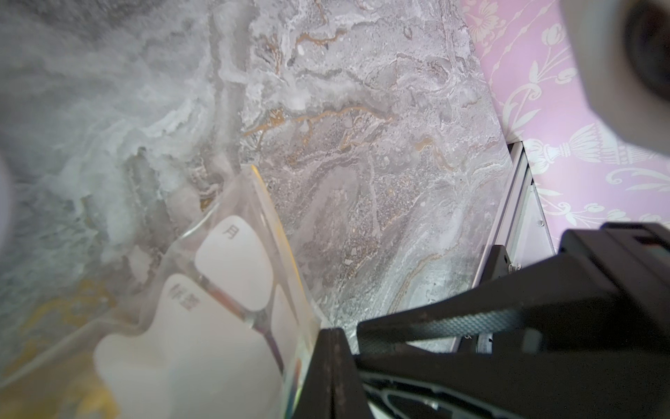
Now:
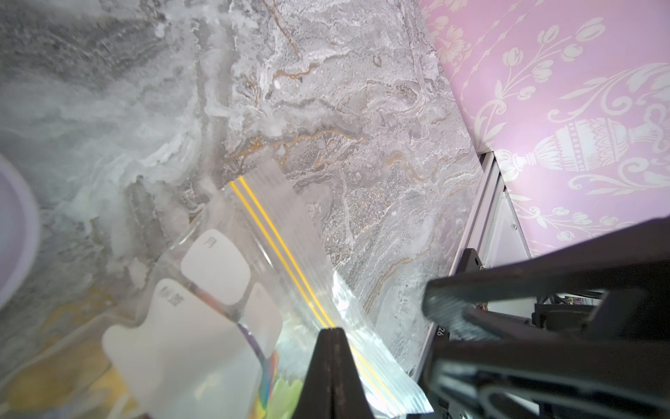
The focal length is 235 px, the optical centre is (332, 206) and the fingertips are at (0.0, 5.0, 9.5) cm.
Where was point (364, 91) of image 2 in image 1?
[393, 65]
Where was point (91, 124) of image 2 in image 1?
[83, 81]
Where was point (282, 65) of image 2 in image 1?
[306, 27]
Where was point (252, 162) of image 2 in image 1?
[272, 138]
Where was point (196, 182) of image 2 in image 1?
[208, 158]
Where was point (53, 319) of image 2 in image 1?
[35, 319]
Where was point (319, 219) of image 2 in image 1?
[345, 208]
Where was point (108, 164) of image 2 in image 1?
[103, 131]
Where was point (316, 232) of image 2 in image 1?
[341, 222]
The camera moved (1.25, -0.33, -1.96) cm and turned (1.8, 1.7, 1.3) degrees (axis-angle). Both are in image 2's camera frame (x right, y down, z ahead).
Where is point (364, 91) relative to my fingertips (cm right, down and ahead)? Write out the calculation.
Match in image 1: (393, 65)
Lens distortion: small
Without the rotation = (393, 65) rotated by (-1.8, -1.7, -1.3) degrees = (382, 75)
Parallax in x = 382 − 364 = 18 px
Pixels from centre = 382 − 332 = 50 px
Depth = (focal length × move right − pixels from centre × move ahead) / parallax = (235 × 1.25 − 50 × (-1.96)) / 18 = (293.75 − (-98)) / 18 = 391.75 / 18 = 21.8 cm
Right of the camera ≈ 3.0 cm
Down from the camera ≈ -10.0 cm
From the fingertips = (right, down, depth) − fingertips = (3.0, -10.0, 21.8) − (0.0, 5.0, 9.5) = (3.0, -15.0, 12.3) cm
Would the fingertips close on that exact spot? no
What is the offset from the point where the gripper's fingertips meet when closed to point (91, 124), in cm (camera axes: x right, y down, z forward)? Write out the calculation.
Match in image 1: (83, 81)
Lens distortion: small
Without the rotation = (83, 81) rotated by (-1.8, -1.7, -1.3) degrees = (69, 92)
Parallax in y = 92 − 124 = -32 px
Pixels from centre = 92 − 206 = -114 px
Depth = (focal length × move down − pixels from centre × move ahead) / parallax = (235 × (-0.33) − (-114) × (-1.96)) / (-32) = (-77.55 − 223.44) / (-32) = -300.99 / (-32) = 9.4 cm
Right of the camera ≈ -9.6 cm
Down from the camera ≈ -3.1 cm
From the fingertips = (right, down, depth) − fingertips = (-9.6, -3.1, 9.4) − (0.0, 5.0, 9.5) = (-9.6, -8.1, -0.1) cm
Would the fingertips close on that exact spot? no
